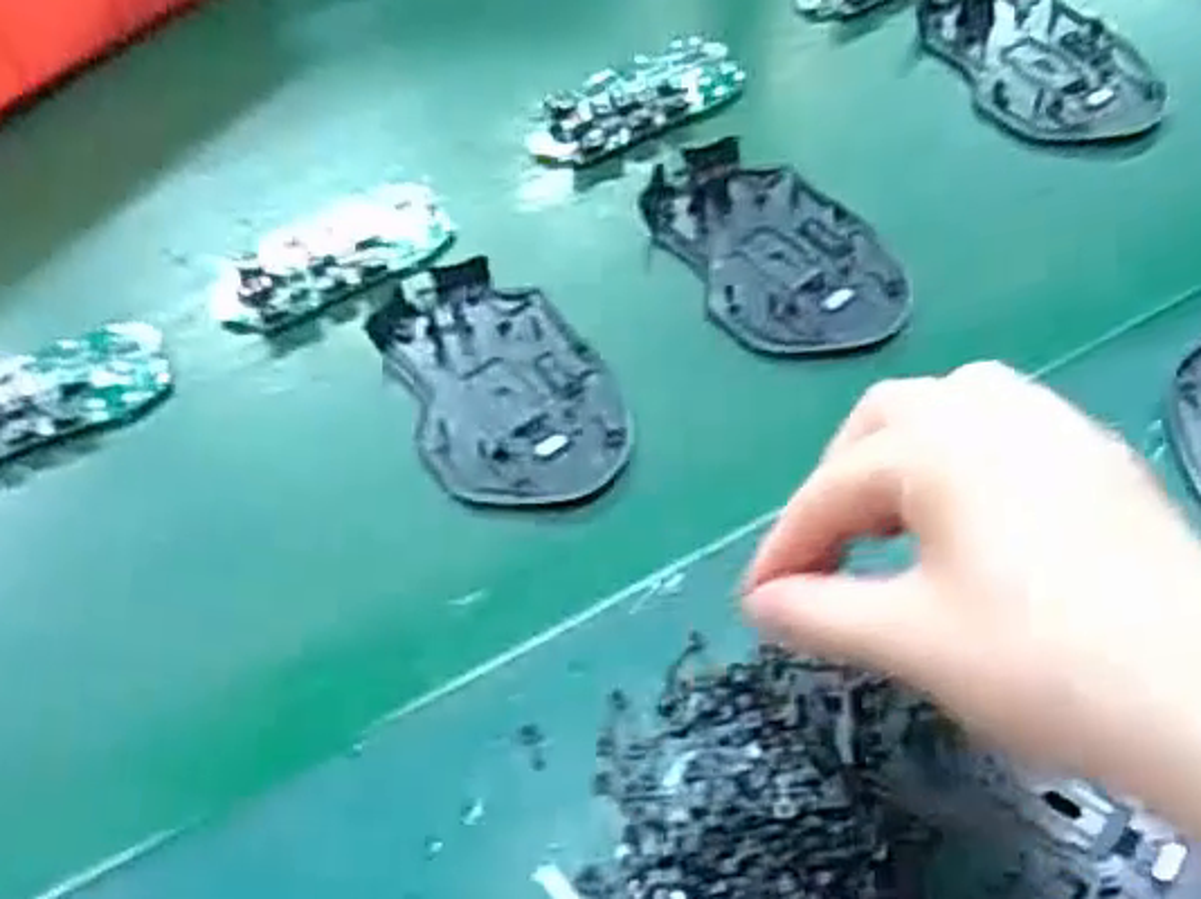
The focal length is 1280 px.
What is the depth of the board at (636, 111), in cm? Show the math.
Endpoints: (528, 149), (733, 57)
Physical size ≈ 9.8 cm
Apparent size = √((733 - 528)² + (149 - 57)²) = 225 px
Depth = focal length · physical size / apparent size = 1280 · 9.8 / 225 = 55.8 cm
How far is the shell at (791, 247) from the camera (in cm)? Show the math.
Endpoints: (655, 166), (893, 338)
Physical size ≈ 11.6 cm
Apparent size = √((893 - 655)² + (338 - 166)²) = 294 px
Depth = focal length · physical size / apparent size = 1280 · 11.6 / 294 = 50.5 cm
